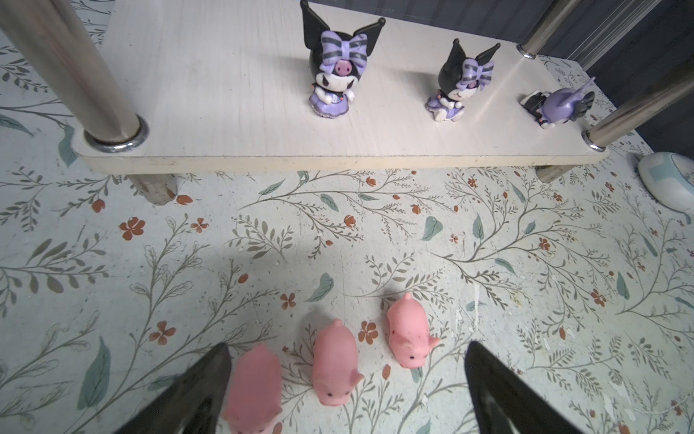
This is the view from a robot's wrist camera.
L/R of the pink pig at (410, 341) w.r.t. gripper - right
the pink pig at (410, 341) ahead of fingertips along the tool axis - 6 centimetres
